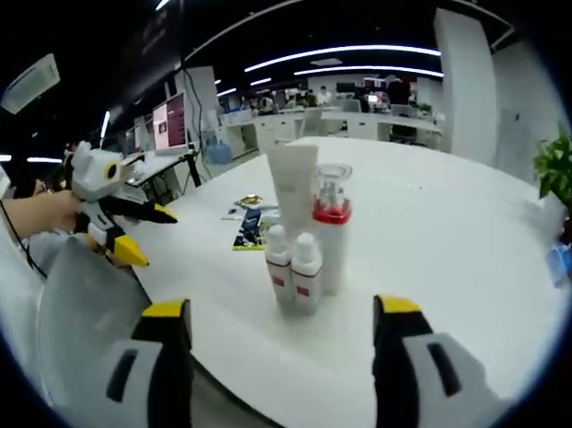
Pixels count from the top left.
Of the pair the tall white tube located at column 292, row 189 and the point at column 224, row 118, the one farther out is the point at column 224, row 118.
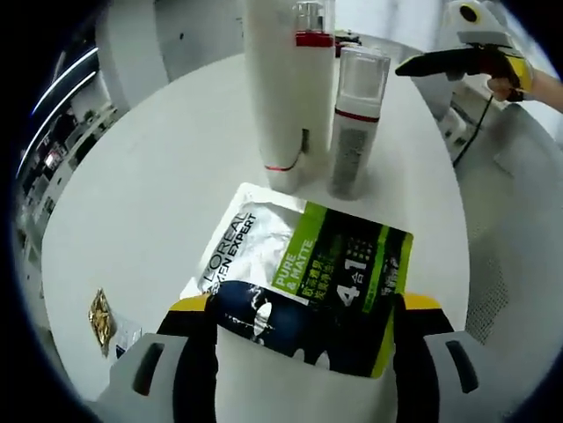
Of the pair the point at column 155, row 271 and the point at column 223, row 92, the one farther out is the point at column 223, row 92.
